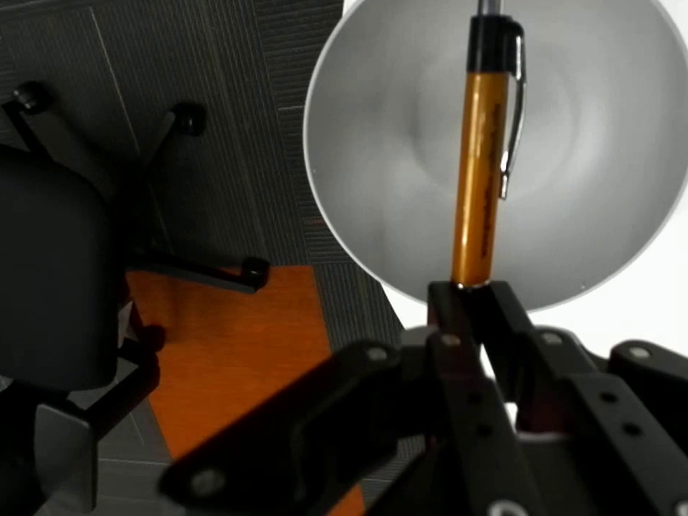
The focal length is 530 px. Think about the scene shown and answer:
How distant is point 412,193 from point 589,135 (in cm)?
9.9

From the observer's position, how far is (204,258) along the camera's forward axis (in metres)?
1.30

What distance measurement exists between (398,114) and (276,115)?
0.85m

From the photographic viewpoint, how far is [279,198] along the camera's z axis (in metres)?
1.18

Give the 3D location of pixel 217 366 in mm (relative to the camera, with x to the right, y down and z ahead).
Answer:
(-343, 297, 1453)

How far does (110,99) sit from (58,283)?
20.04 inches

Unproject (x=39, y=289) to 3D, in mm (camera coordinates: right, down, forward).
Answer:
(-495, 52, 884)

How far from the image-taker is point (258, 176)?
117.1 centimetres

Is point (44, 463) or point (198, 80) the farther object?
point (198, 80)

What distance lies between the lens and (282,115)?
43.09 inches

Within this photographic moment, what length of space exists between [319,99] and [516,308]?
14.6 centimetres

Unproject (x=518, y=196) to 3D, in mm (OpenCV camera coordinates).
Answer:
(101, -36, 300)

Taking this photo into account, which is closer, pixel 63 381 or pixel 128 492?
pixel 63 381

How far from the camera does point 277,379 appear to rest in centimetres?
141.6

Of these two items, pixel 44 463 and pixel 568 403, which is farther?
pixel 44 463

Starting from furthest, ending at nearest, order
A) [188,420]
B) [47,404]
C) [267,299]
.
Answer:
[188,420], [267,299], [47,404]

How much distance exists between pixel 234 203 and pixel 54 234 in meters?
0.45

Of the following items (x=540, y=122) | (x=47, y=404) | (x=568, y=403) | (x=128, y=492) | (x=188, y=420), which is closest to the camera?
(x=568, y=403)

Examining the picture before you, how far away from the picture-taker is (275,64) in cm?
105.4

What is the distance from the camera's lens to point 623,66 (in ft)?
0.79

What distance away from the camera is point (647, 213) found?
23.4 centimetres

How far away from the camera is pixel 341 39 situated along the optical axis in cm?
23.0

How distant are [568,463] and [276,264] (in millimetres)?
1186
